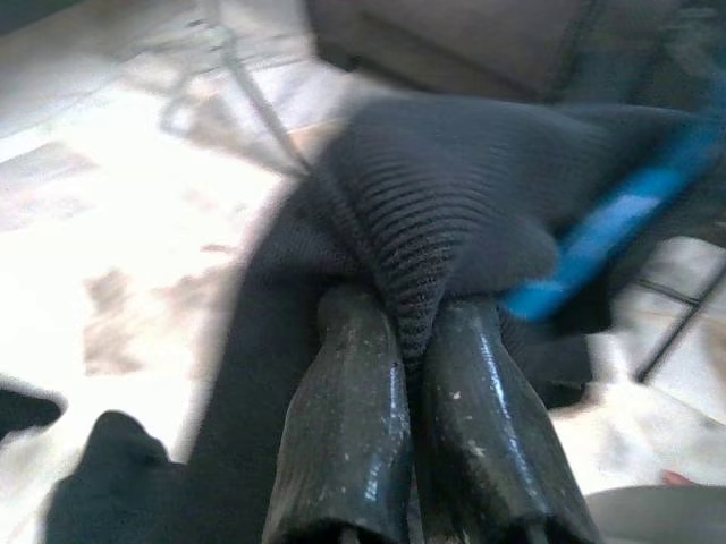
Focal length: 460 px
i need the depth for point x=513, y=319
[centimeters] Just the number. 10.5
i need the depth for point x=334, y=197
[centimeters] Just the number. 8.4
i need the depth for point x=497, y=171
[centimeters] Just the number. 8.8
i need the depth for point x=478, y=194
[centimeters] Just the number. 7.9
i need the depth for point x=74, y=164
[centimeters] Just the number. 100.9
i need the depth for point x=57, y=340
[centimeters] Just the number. 79.2
